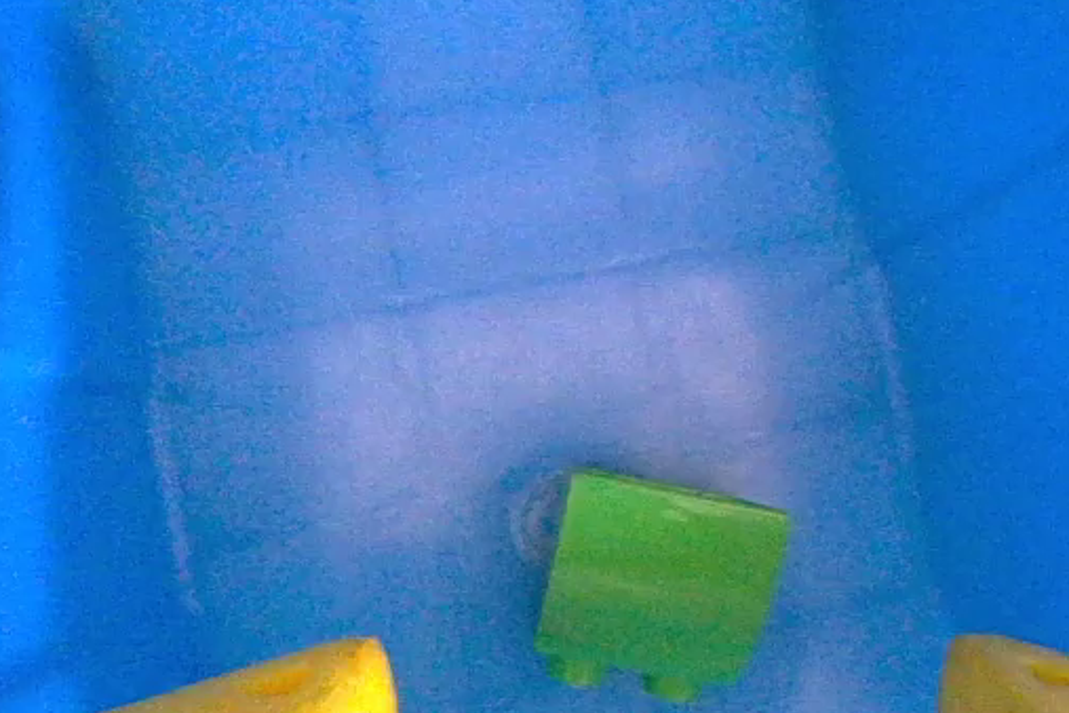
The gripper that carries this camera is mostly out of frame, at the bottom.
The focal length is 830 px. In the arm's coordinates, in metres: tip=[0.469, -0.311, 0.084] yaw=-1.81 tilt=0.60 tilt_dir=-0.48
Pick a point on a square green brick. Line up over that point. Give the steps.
Square green brick: pixel (663, 579)
Going straight down, the gripper lands at: (637, 638)
Gap right in the picture ≈ 0.003 m
Gap up in the picture ≈ 0.008 m
Picture right, in the arm's axes = (cos(yaw), sin(yaw)) = (cos(-1.81), sin(-1.81)) = (-0.237, -0.972)
Picture up, in the arm's axes = (-sin(yaw), cos(yaw)) = (0.972, -0.237)
Move = gap right × picture right + gap up × picture up = 0.003 × (-0.237, -0.972) + 0.008 × (0.972, -0.237) = (0.007, -0.005) m
New position = tip + move = (0.469, -0.311) + (0.007, -0.005) = (0.476, -0.316) m
Length of the move = √(0.007² + (-0.005)²) = 0.009 m
Lined up already (within 0.02 m)? 0.009 < 0.02, so yes
